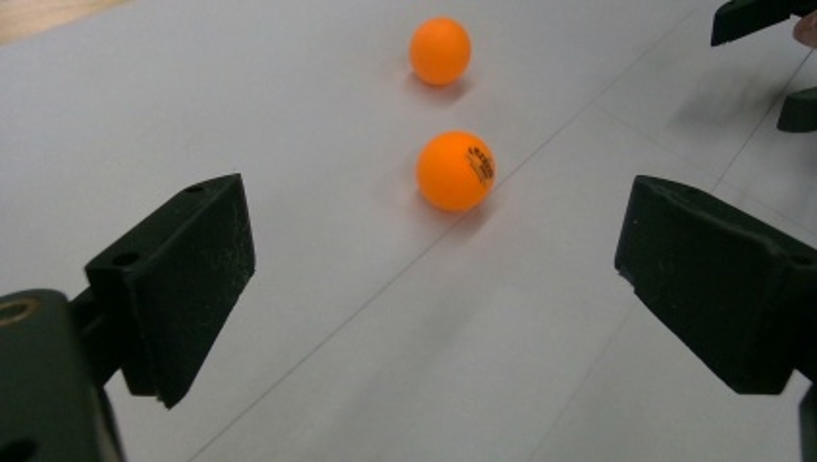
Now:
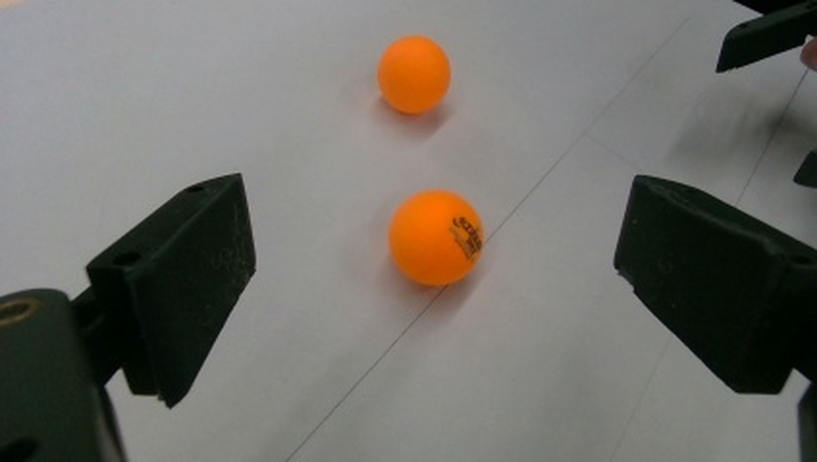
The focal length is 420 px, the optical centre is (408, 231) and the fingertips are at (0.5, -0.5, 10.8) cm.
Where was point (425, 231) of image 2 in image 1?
[445, 160]
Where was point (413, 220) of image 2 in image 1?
[435, 152]
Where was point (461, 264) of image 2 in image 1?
[475, 187]
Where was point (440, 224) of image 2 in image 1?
[457, 153]
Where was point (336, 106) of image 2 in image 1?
[373, 81]
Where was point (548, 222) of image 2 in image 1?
[555, 172]
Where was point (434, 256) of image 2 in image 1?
[452, 179]
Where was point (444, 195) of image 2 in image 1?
[461, 133]
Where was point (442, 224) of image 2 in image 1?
[459, 152]
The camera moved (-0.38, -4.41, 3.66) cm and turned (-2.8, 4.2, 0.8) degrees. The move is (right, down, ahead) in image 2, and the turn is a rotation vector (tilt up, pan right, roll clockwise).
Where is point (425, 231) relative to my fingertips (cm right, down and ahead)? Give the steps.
Match in image 1: (445, 160)
Lens distortion: small
With the camera's turn undone = (445, 160) rotated by (2.8, -4.2, -0.8) degrees = (413, 139)
Parallax in y = 139 - 231 = -92 px
Pixels from centre = 139 - 231 = -92 px
Depth = (focal length * move down - pixels from centre * move ahead) / parallax = (420 * (-4.41) - (-92) * 3.66) / (-92) = (-1852.2 - (-336.72)) / (-92) = -1515.48 / (-92) = 16.5 cm
Right of the camera = (x - centre x) * depth / focal length = (425 - 408) * 16.5 / 420 = 0.7 cm
Down from the camera = (y - centre y) * depth / focal length = (231 - 231) * 16.5 / 420 = 0.0 cm
From the fingertips = (right, down, depth) - fingertips = (0.7, 0.0, 16.5) - (0.5, -0.5, 10.8) = (0.2, 0.5, 5.7) cm
Between the fingers? no
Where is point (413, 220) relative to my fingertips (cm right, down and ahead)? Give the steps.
Match in image 1: (435, 152)
Lens distortion: small
With the camera's turn undone = (435, 152) rotated by (2.8, -4.2, -0.8) degrees = (403, 131)
Parallax in y = 131 - 220 = -89 px
Pixels from centre = 131 - 231 = -100 px
Depth = (focal length * move down - pixels from centre * move ahead) / parallax = (420 * (-4.41) - (-100) * 3.66) / (-89) = (-1852.2 - (-366)) / (-89) = -1486.2 / (-89) = 16.7 cm
Right of the camera = (x - centre x) * depth / focal length = (413 - 408) * 16.7 / 420 = 0.2 cm
Down from the camera = (y - centre y) * depth / focal length = (220 - 231) * 16.7 / 420 = -0.4 cm
From the fingertips = (right, down, depth) - fingertips = (0.2, -0.4, 16.7) - (0.5, -0.5, 10.8) = (-0.3, 0.1, 5.9) cm
Between the fingers? no
